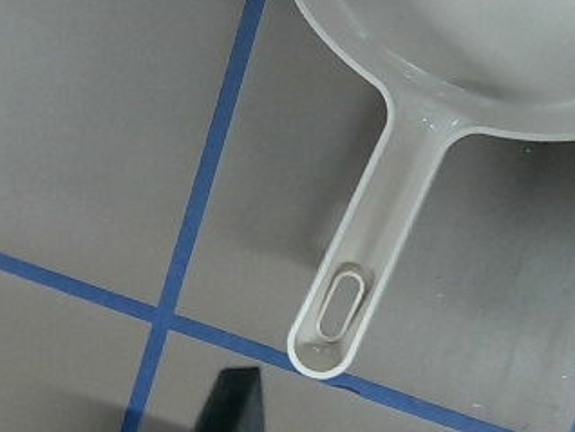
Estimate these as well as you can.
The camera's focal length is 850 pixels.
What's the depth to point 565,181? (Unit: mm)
Approximately 425 millimeters.
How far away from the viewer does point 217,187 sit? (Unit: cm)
Roughly 46.2 centimeters.
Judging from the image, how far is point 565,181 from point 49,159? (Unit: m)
Close to 0.276 meters.
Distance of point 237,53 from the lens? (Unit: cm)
44.7 centimeters or so.
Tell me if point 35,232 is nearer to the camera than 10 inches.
no
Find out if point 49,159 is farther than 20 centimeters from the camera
yes
